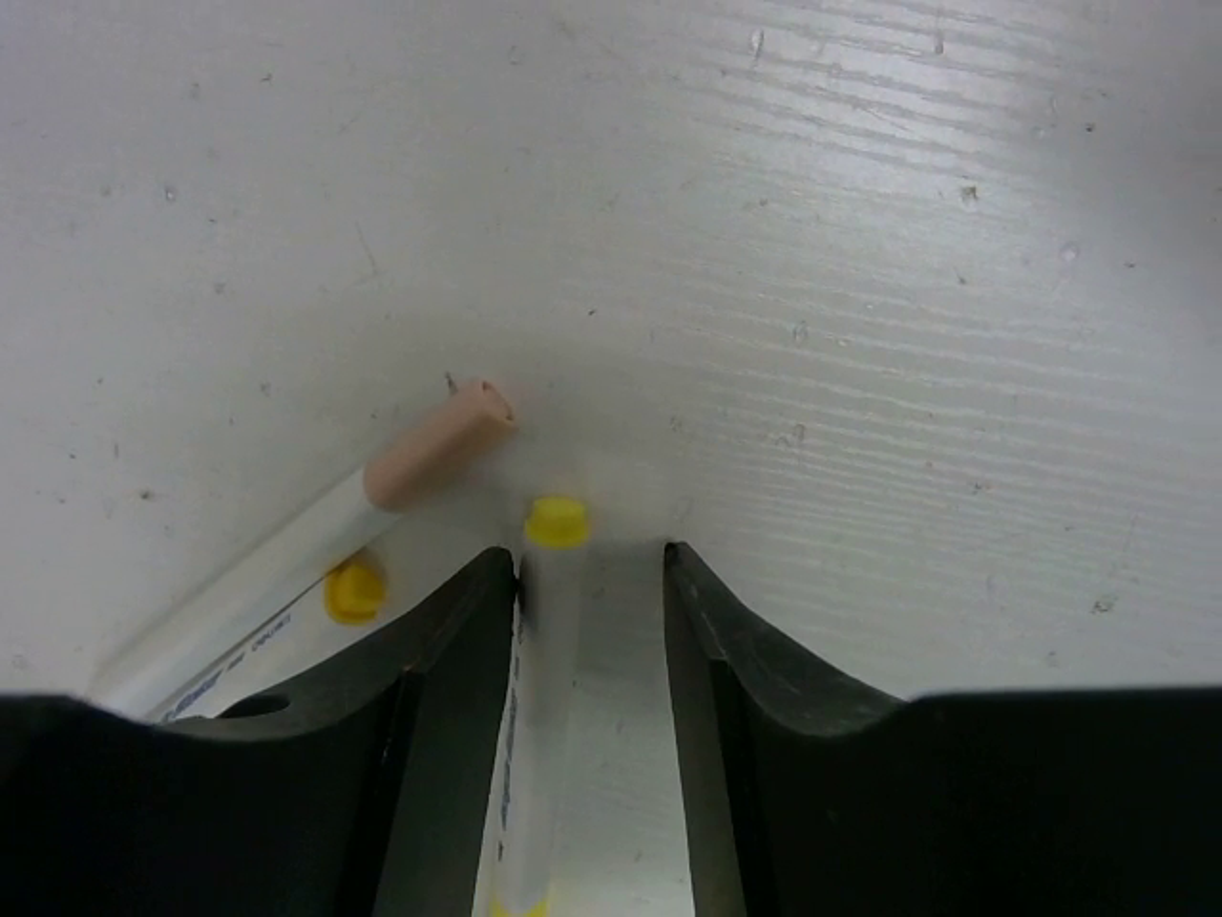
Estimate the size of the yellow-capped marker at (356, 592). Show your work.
Physical size ≈ 1.4 cm
Edge pixels: (356, 556), (356, 623)
Size in the image = 623 − 556 = 67 px
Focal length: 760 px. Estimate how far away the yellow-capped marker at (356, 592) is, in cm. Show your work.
Distance from the camera = focal length × physical size ÷ size in the image = 760 × 1.4 ÷ 67 = 15.9 cm
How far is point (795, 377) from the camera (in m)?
0.140
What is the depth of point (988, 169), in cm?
12.9
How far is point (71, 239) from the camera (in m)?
0.148
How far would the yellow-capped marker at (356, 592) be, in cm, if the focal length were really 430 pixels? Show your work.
Distance from the camera = focal length × physical size ÷ size in the image = 430 × 1.4 ÷ 67 = 9.0 cm
